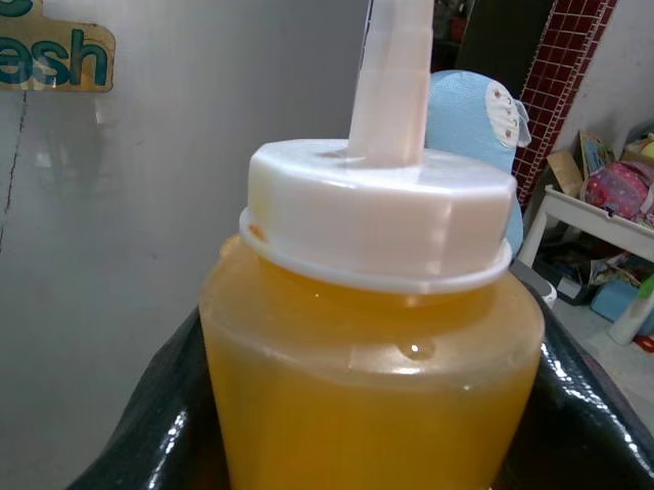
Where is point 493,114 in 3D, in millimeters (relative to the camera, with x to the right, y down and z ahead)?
(377, -295, 929)

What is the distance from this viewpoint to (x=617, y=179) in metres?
1.367

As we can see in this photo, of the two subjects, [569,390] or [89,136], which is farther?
[89,136]

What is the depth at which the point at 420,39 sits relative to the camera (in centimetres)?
5.8

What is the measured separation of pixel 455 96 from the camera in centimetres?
89.7

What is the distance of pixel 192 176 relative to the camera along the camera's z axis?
0.363m

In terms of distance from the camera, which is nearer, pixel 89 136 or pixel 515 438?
pixel 515 438

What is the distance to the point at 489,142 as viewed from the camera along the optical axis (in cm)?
91.7

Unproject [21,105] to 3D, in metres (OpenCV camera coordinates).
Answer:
(-0.204, -0.093, 0.271)

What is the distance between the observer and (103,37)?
27.8cm

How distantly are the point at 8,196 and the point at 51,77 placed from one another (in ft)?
0.303

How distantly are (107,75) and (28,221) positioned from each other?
12.5 cm

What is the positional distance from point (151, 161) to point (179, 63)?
8.1cm

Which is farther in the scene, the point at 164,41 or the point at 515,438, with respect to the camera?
the point at 164,41

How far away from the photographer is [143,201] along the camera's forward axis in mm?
349

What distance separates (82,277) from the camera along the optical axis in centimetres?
34.8

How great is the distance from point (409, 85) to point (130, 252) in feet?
1.173

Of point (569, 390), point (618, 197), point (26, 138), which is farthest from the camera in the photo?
point (618, 197)

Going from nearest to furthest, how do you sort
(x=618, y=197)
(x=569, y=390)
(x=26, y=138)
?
1. (x=569, y=390)
2. (x=26, y=138)
3. (x=618, y=197)

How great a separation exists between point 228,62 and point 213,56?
1.4cm

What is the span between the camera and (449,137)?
0.880 metres

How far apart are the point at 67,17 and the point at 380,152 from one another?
299 millimetres

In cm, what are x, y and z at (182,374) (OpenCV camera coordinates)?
(-2.1, 1.9, 5.9)
